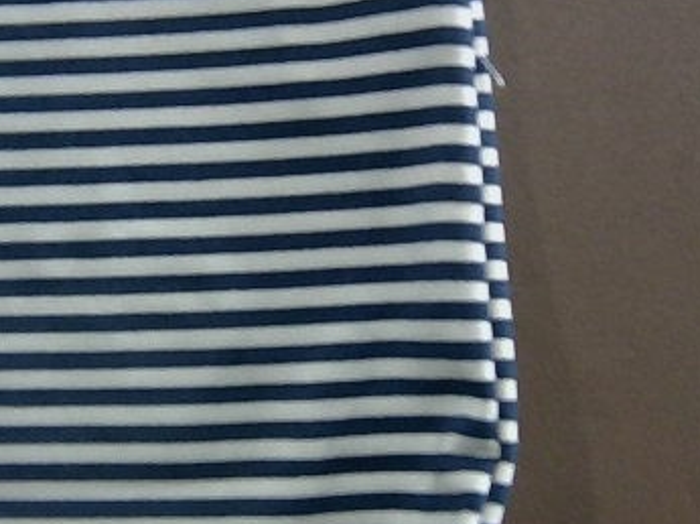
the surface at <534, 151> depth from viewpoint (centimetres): 16.5
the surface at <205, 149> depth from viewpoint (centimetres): 16.6
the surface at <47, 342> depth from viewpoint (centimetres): 16.4
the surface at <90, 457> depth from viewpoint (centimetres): 16.2
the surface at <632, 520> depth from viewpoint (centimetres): 16.1
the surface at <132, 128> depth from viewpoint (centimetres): 16.6
